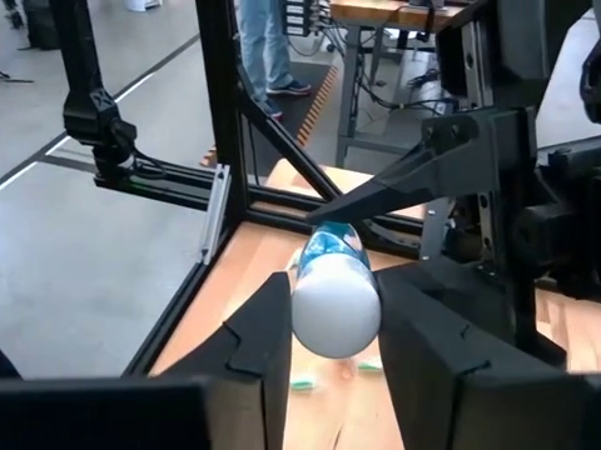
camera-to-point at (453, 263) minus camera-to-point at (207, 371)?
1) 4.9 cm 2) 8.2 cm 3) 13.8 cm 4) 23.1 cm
3) 13.8 cm
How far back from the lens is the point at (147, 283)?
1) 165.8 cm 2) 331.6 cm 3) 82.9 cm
1) 165.8 cm
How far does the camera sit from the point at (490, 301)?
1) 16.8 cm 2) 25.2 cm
1) 16.8 cm
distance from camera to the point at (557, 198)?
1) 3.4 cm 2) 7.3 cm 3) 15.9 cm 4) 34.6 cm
3) 15.9 cm
